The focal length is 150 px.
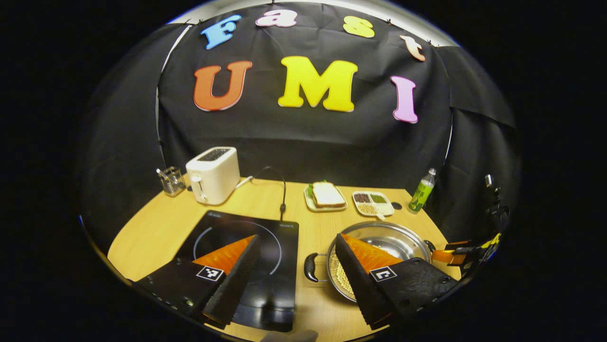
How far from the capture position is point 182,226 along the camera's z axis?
32.7 centimetres

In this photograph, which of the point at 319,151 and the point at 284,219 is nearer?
the point at 284,219

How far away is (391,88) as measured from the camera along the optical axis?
533 millimetres

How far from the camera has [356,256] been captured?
0.099 metres

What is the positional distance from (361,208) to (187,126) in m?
0.901

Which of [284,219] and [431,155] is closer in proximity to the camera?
[284,219]

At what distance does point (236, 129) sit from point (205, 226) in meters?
0.495

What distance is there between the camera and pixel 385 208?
0.482 m

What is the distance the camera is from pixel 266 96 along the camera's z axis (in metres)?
0.568

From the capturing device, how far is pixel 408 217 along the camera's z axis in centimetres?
45.3

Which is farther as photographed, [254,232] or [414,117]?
[414,117]

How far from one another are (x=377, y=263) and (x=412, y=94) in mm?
874

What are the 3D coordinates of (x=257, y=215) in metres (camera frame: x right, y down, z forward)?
(-0.141, 0.152, 0.448)

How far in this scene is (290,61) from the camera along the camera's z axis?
0.496 m

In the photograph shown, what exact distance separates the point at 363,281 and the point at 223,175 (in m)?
0.495

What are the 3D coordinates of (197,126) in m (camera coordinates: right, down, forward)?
(-0.519, -0.262, 0.592)

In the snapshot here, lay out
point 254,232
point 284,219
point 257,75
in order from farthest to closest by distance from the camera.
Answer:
point 257,75 > point 284,219 > point 254,232

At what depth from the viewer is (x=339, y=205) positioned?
0.489 m

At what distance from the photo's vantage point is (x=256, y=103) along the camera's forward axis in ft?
1.897

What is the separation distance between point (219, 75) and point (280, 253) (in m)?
0.826

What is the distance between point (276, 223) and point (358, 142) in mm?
540

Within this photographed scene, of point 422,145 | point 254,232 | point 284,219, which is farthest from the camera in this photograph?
point 422,145

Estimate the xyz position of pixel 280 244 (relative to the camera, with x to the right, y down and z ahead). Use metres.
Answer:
(-0.047, 0.181, 0.301)
